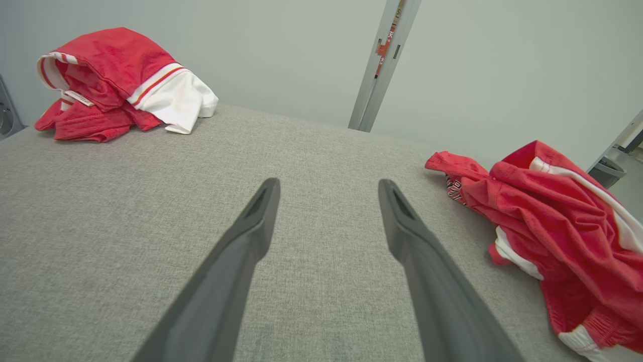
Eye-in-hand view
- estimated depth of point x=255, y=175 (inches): 11
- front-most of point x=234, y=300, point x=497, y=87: point x=234, y=300
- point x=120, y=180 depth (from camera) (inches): 9
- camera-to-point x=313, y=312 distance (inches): 7
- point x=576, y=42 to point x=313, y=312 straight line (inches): 39
